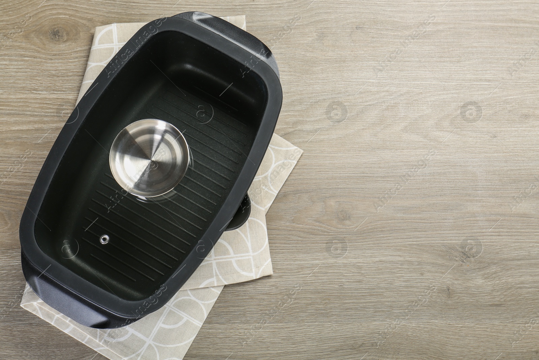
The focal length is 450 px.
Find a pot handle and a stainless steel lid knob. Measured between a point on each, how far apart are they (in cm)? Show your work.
Pot handle: pixel (233, 35), depth ≈ 50.6 cm
Stainless steel lid knob: pixel (149, 157), depth ≈ 54.1 cm
Gap across the image ≈ 17.3 cm
Depth gap = 54.1 - 50.6 = 3.5 cm
Distance = √(gap across the image² + depth gap²) = √(17.3² + 3.5²) = 17.7 cm
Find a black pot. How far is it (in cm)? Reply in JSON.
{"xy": [136, 228], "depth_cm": 53.2}
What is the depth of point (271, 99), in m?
0.49
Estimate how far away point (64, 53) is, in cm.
62.0
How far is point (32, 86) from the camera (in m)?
0.61
